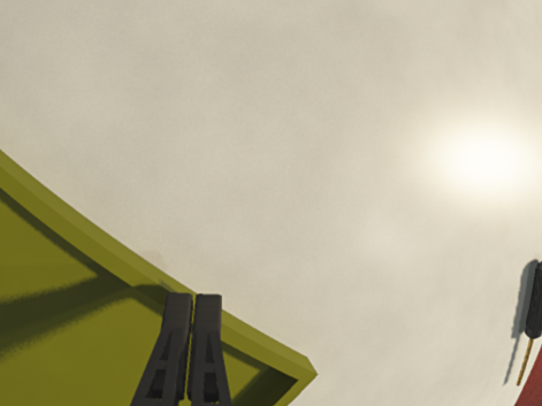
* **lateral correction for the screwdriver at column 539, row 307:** right
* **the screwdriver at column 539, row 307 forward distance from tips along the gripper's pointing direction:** 0.6 inches
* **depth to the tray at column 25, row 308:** 4.5 inches
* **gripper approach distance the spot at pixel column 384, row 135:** 2.1 inches
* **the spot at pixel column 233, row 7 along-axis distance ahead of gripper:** 2.6 inches
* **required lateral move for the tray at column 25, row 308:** left
